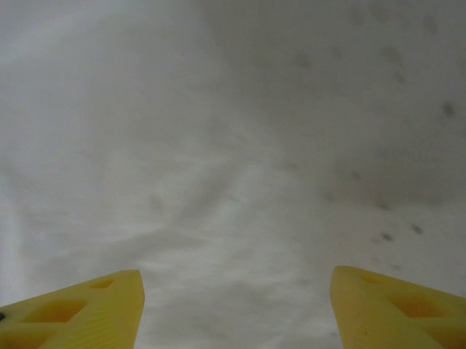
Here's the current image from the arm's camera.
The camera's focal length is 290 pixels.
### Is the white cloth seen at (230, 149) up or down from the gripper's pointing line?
Up.

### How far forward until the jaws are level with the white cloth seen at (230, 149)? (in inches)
1.6 inches forward.

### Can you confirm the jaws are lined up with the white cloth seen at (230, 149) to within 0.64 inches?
no

